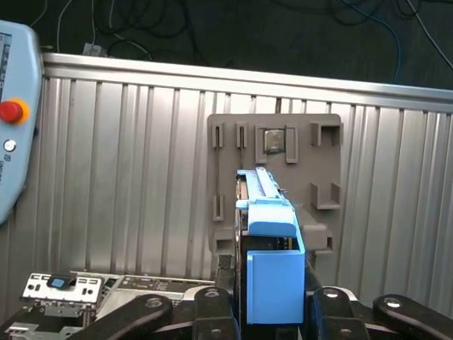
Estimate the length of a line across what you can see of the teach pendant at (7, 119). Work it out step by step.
Real size ≈ 28.4 cm
Edges: (7, 21), (7, 218)
Apparent size = 218 - 21 = 197 px
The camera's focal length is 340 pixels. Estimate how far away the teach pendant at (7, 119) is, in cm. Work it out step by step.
Distance from the camera = focal length * real size / apparent size = 340 * 28.4 / 197 = 49.0 cm
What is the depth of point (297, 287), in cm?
11.7
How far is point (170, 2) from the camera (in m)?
1.302
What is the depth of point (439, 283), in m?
0.546
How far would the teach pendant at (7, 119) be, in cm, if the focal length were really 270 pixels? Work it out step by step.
Distance from the camera = focal length * real size / apparent size = 270 * 28.4 / 197 = 38.9 cm
